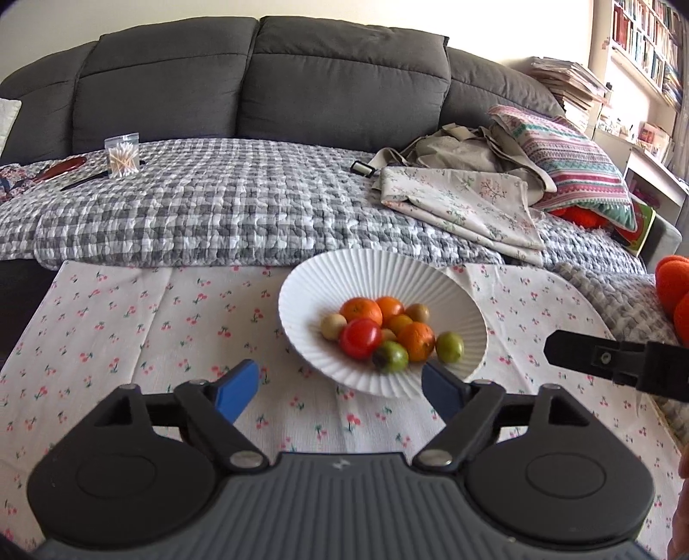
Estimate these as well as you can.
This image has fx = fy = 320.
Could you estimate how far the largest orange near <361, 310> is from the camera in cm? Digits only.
30.6

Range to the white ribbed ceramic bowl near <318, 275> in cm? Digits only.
35.7

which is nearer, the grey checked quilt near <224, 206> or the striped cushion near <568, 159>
grey checked quilt

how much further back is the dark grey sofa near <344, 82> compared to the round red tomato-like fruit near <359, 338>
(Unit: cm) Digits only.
46.6

